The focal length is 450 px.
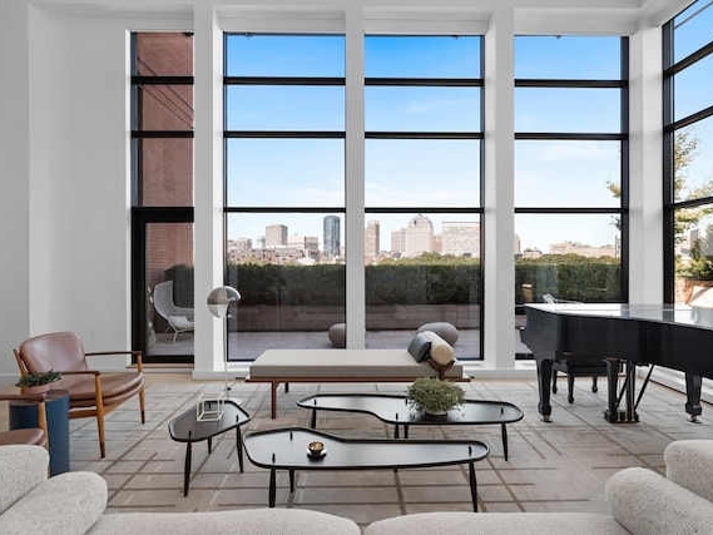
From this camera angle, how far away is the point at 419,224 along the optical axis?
20.8 ft

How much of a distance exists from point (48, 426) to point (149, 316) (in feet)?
11.2

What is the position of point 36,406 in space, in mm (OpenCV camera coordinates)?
(-2091, 910, 2939)

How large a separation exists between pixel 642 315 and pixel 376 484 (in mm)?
2614

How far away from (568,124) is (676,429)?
4169 mm

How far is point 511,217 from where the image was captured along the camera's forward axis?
19.3 feet

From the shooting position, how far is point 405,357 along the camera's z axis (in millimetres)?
4606

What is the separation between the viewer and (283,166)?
6.29 meters

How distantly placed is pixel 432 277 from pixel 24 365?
4718mm

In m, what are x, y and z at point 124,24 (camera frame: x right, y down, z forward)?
(-3.12, -3.28, 6.05)

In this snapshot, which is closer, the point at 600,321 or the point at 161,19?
the point at 600,321

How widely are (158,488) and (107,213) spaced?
4.28 meters

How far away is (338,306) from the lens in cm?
634

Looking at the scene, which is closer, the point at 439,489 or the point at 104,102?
the point at 439,489

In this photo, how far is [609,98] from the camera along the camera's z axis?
6.36 m

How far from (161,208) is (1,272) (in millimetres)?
2006

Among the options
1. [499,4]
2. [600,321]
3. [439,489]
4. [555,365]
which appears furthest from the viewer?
[499,4]

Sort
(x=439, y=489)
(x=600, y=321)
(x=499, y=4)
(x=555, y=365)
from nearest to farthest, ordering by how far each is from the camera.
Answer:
1. (x=439, y=489)
2. (x=600, y=321)
3. (x=555, y=365)
4. (x=499, y=4)

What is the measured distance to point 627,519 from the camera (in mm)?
1514

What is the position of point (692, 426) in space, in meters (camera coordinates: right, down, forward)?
(3.06, 1.45, 4.09)

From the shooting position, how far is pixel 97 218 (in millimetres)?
6011

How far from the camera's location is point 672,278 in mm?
5892

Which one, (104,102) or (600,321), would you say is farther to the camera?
(104,102)
